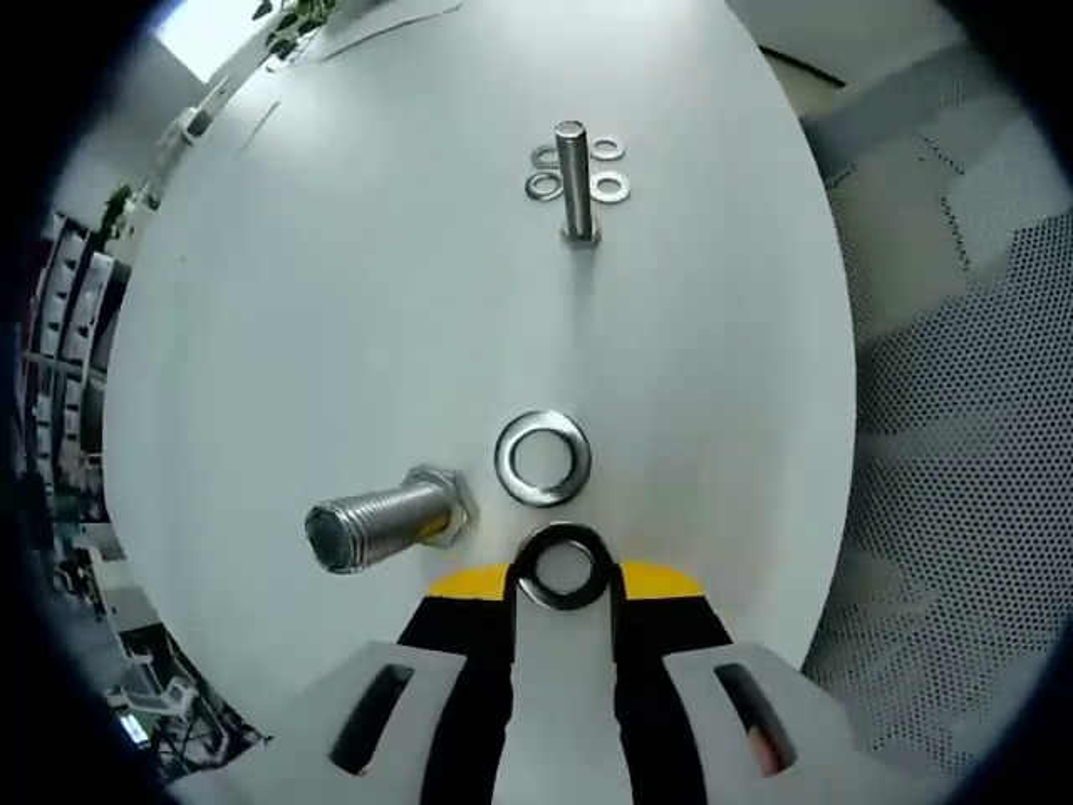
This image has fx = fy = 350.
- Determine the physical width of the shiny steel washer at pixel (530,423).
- 0.036 metres
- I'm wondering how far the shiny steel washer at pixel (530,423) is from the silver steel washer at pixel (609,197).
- 0.106 metres
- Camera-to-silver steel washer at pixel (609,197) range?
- 0.138 metres
